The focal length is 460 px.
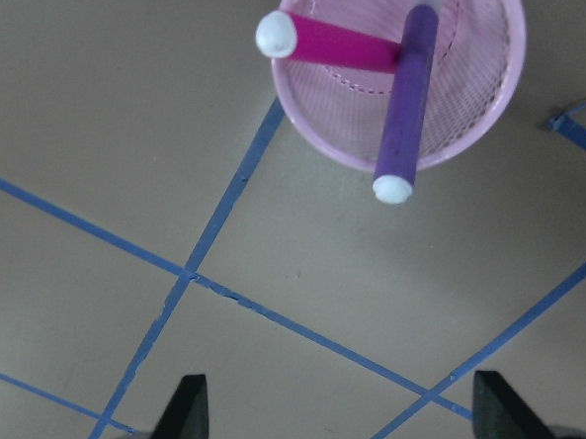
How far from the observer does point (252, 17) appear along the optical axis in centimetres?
25.5

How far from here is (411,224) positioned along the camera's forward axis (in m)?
0.314

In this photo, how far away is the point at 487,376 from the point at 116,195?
0.276 m

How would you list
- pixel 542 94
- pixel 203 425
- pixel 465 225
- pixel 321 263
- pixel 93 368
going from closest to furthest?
pixel 203 425 < pixel 542 94 < pixel 465 225 < pixel 321 263 < pixel 93 368

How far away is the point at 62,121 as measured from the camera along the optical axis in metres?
0.305

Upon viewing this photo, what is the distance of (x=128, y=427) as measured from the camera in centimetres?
48.7

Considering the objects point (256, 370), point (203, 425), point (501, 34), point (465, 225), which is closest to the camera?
point (203, 425)

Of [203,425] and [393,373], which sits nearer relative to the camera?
[203,425]

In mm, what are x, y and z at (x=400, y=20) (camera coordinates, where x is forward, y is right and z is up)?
(243, 57, 106)

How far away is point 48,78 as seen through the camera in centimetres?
29.1

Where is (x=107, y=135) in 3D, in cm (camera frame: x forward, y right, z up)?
(30.7, -12.3, 5.5)

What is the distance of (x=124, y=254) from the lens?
0.361 metres

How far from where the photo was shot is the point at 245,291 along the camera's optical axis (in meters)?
0.366

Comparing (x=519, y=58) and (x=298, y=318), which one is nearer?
(x=519, y=58)

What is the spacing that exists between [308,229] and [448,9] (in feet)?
0.536

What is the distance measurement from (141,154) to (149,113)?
0.031 meters

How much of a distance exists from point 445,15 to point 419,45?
5.9 centimetres

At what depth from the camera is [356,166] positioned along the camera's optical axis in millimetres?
191

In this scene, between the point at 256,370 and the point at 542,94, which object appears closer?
the point at 542,94

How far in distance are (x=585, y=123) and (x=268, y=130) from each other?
0.188 m

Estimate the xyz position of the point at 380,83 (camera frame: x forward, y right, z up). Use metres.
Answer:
(0.258, 0.050, 0.077)

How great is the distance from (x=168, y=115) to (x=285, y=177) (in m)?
0.084

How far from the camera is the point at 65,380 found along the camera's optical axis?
45.7 cm
